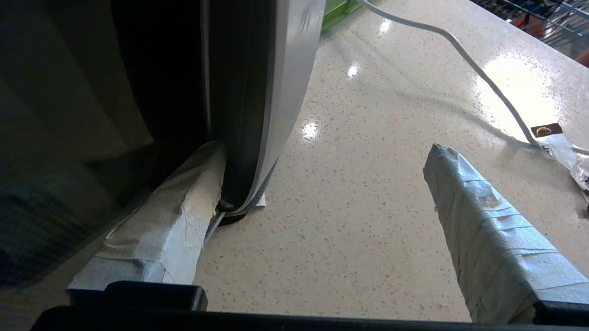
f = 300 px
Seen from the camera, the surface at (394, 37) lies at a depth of 42.5 centimetres.
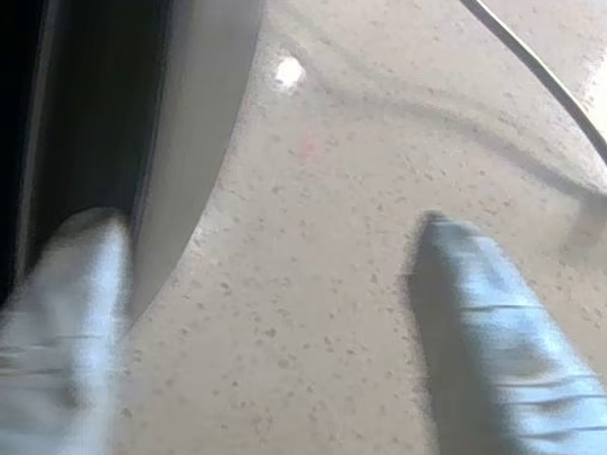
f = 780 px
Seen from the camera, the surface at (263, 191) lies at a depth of 37.7 centimetres.
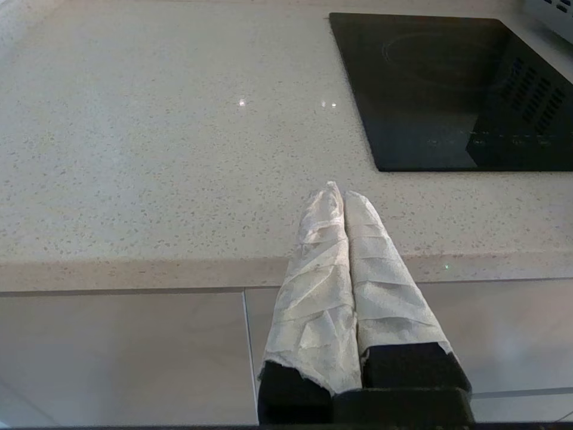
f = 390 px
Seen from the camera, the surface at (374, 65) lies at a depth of 54.4 centimetres.
